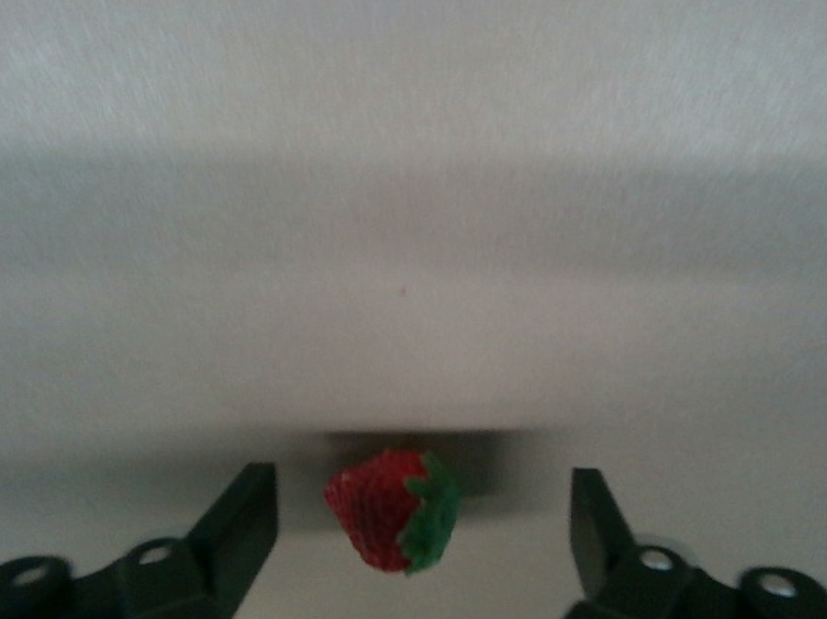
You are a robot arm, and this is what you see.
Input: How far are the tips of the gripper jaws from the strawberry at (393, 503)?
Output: 2.1 cm
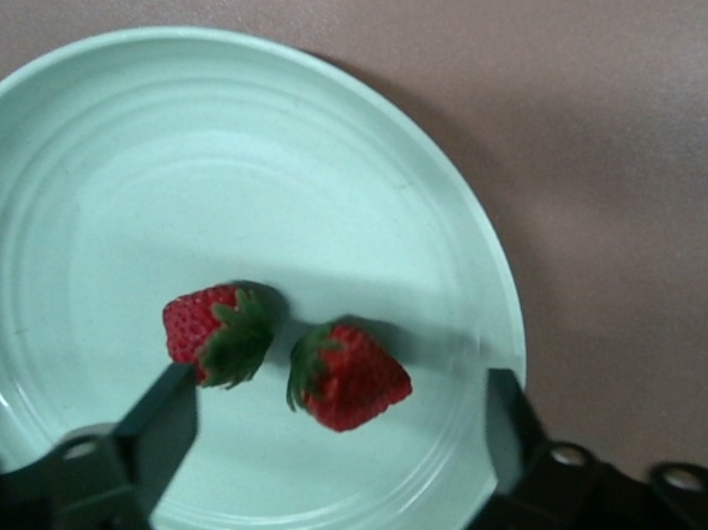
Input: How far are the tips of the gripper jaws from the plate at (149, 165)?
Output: 9.8 cm
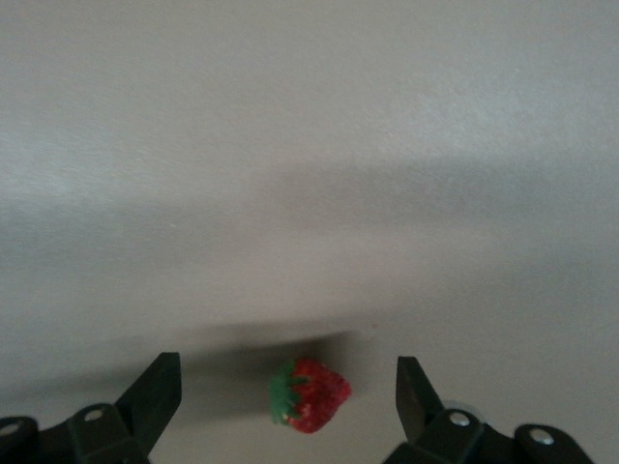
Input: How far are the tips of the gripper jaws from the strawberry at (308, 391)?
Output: 1.1 cm
